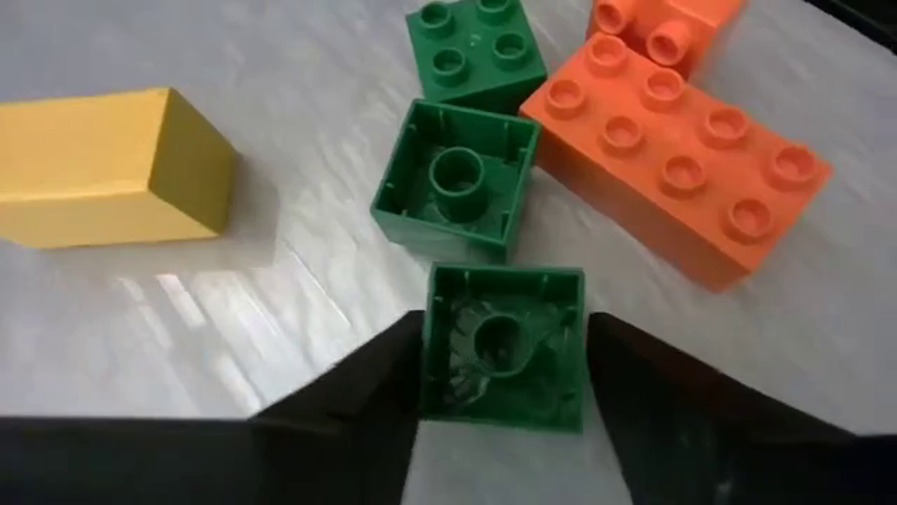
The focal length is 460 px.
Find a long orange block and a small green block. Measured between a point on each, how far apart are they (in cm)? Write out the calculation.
Long orange block: pixel (673, 147), depth ≈ 10.0 cm
Small green block: pixel (501, 348), depth ≈ 9.7 cm
Gap in the image plane ≈ 5.8 cm
Depth gap = 10.0 - 9.7 = 0.3 cm
Distance = √(gap in the image plane² + depth gap²) = √(5.8² + 0.3²) = 5.8 cm
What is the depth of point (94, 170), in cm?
10.6
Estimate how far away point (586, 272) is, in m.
0.12
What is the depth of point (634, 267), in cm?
11.6
